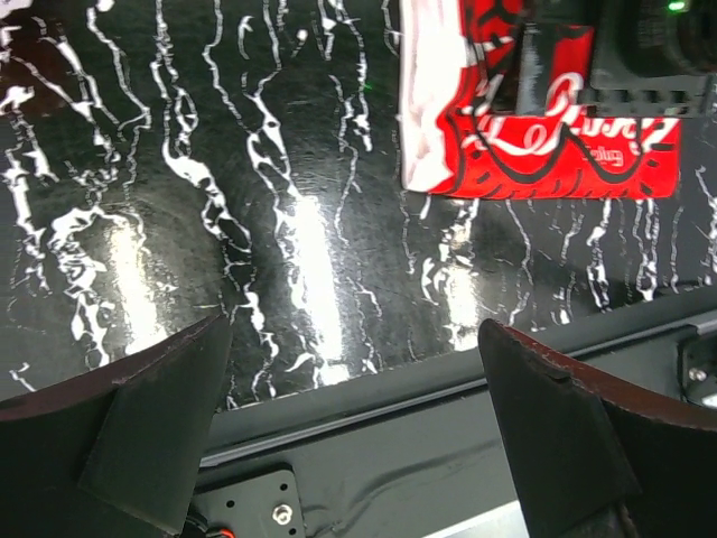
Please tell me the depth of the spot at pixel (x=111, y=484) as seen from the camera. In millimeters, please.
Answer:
Approximately 80 millimeters.
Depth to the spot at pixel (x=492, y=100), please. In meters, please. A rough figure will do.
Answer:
Approximately 0.32 meters.
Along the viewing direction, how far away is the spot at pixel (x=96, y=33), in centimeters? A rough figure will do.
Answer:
Approximately 27 centimeters.
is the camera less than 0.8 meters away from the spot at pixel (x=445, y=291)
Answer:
Yes.
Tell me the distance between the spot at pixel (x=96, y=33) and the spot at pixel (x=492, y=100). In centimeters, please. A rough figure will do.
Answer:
Approximately 27 centimeters.
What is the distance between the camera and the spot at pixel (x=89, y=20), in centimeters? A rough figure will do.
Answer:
Approximately 26 centimeters.
